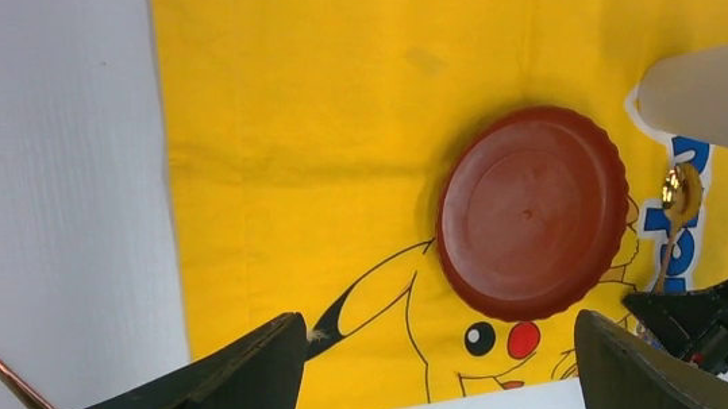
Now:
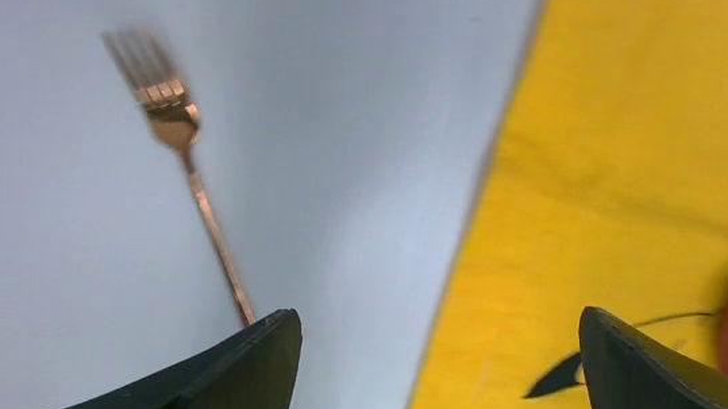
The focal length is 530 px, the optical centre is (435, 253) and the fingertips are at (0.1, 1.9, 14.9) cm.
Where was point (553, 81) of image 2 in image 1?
[192, 92]
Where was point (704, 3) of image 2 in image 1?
out of view
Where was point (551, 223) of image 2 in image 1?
[247, 206]
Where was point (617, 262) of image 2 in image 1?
[326, 222]
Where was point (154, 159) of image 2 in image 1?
out of view
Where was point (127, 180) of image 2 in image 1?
out of view
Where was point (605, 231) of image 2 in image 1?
[301, 199]
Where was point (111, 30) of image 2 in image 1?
out of view
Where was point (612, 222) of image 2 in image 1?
[303, 190]
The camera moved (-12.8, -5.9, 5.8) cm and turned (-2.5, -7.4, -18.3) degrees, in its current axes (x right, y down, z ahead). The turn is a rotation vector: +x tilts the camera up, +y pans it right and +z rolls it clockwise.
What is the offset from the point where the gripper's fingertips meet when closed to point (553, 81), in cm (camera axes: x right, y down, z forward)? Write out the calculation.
Same point in image 1: (192, 92)
Lens distortion: small
Without the rotation = (192, 92) rotated by (2.5, 7.4, 18.3) degrees = (330, 18)
Disparity in x = 330 - 553 = -223 px
Pixels from centre = 330 - 435 = -105 px
Depth = (focal length * move right - pixels from centre * move ahead) / disparity = (530 * (-12.8) - (-105) * 5.8) / (-223) = (-6784 - (-609)) / (-223) = -6175 / (-223) = 27.7 cm
Right of the camera = (x - centre x) * depth / focal length = (553 - 435) * 27.7 / 530 = 6.2 cm
Down from the camera = (y - centre y) * depth / focal length = (81 - 253) * 27.7 / 530 = -9.0 cm
Offset = (right, down, depth) - fingertips = (6.2, -9.0, 27.7) - (0.1, 1.9, 14.9) = (6.1, -10.9, 12.8) cm
Is that point where the fingertips would close? no
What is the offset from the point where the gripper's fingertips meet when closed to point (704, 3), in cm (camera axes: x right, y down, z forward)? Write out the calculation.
Same point in image 1: out of view, so can't triangulate
Depth by eye ≈ 26.8 cm
Right of the camera ≈ 13.8 cm
Down from the camera ≈ -12.9 cm
Offset = (right, down, depth) - fingertips = (13.8, -12.9, 26.8) - (0.1, 1.9, 14.9) = (13.7, -14.8, 11.9) cm
Is that point where the fingertips would close? no
